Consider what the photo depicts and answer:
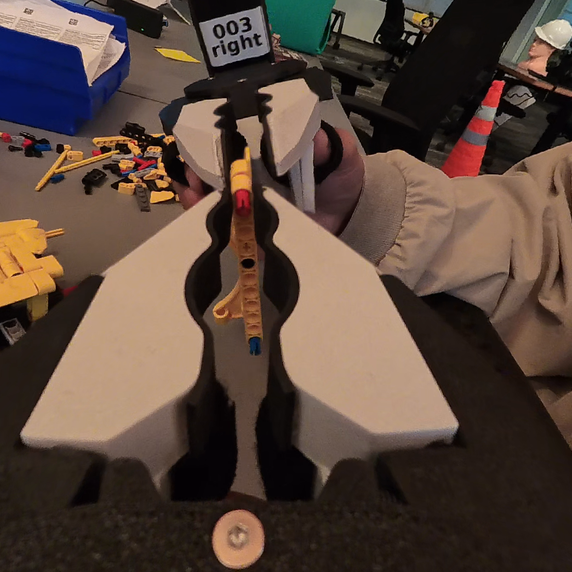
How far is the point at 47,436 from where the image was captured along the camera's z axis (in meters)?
0.064

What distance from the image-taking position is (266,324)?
0.335 metres

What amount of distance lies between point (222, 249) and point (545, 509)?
8.5cm

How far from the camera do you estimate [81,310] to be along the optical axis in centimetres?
8.4

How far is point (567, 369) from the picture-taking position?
1.381 ft

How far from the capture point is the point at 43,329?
0.080 meters

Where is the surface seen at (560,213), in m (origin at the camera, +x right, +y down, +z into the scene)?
(0.231, -0.066, 0.396)

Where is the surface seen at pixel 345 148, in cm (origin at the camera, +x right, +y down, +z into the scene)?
(3.5, -8.7, 26.7)

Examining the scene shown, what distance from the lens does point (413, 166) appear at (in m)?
0.346

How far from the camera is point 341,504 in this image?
0.189ft

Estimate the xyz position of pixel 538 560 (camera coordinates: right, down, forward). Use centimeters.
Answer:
(2.9, 3.1, 5.9)

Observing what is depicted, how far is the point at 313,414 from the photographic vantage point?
0.073m

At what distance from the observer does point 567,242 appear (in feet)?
1.280

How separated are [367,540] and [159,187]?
41.6 centimetres

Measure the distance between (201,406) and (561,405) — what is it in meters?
0.402
